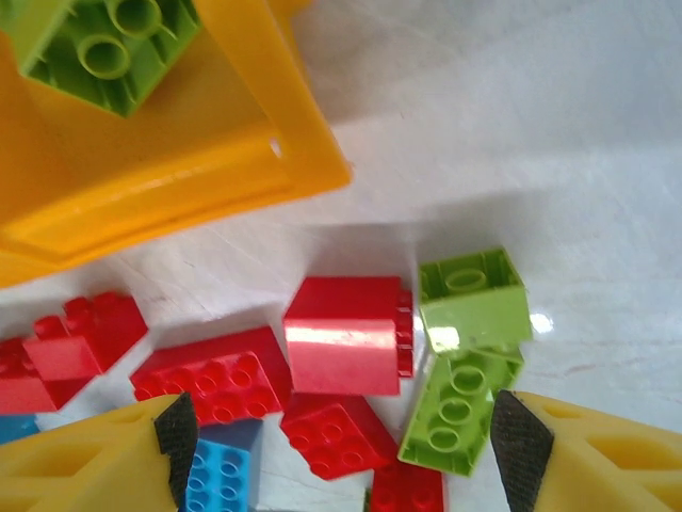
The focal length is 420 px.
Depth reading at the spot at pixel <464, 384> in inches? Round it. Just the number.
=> 6
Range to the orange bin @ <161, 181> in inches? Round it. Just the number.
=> 4
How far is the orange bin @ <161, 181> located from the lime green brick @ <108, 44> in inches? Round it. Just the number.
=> 2
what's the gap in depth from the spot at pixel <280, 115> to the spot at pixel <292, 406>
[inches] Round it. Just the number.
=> 4
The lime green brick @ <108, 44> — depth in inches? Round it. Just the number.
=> 5
